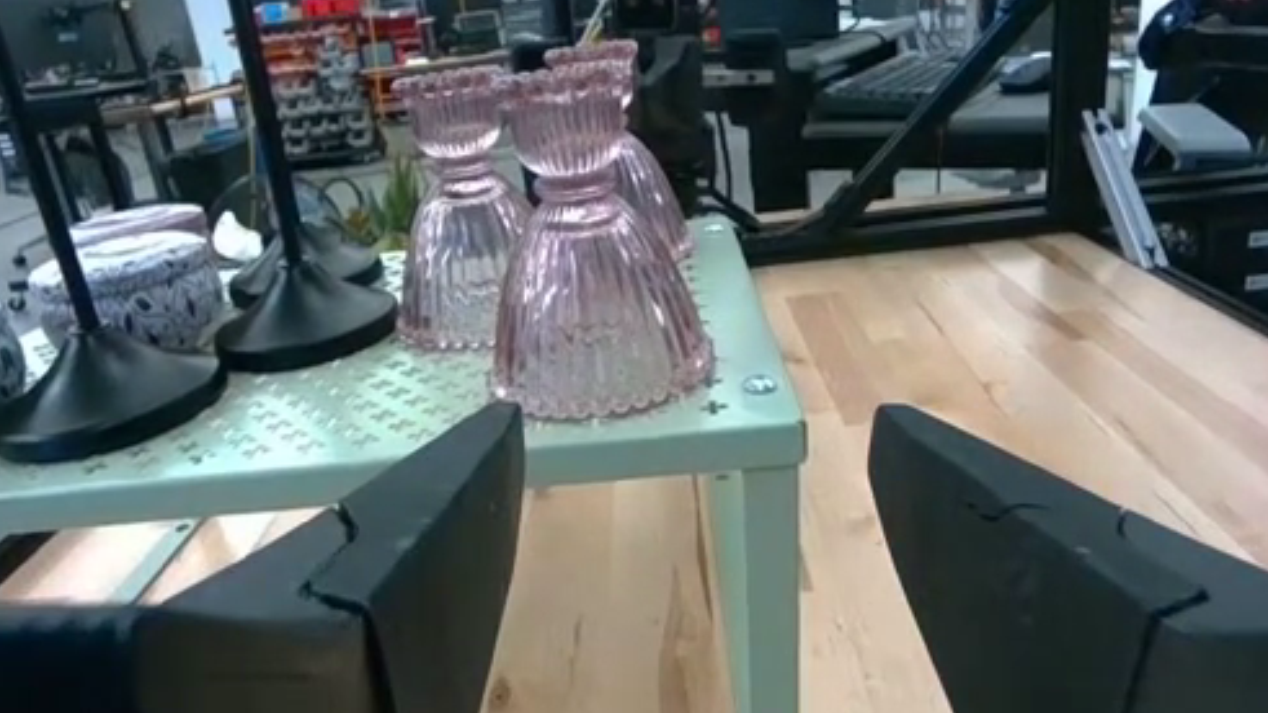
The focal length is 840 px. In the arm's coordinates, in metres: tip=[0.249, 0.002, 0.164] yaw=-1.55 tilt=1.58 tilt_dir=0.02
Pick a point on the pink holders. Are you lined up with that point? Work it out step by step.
Pink holders: pixel (597, 259)
Going straight down, the gripper lands: below the picture
Offset right in the picture ~ -0.021 m
Offset up in the picture ~ 0.140 m
Picture right, in the arm's axes = (cos(yaw), sin(yaw)) = (cos(-1.55), sin(-1.55)) = (0.021, -1.000)
Picture up, in the arm's axes = (-sin(yaw), cos(yaw)) = (1.000, 0.021)
Move = offset right * picture right + offset up * picture up = -0.021 * (0.021, -1.000) + 0.140 * (1.000, 0.021) = (0.140, 0.024) m
Target = tip + move = (0.249, 0.002) + (0.140, 0.024) = (0.389, 0.026) m
Distance to move = sqrt(0.140**2 + 0.024**2) = 0.142 m
Lined up (within 0.02 m)? 0.142 >= 0.02, so no
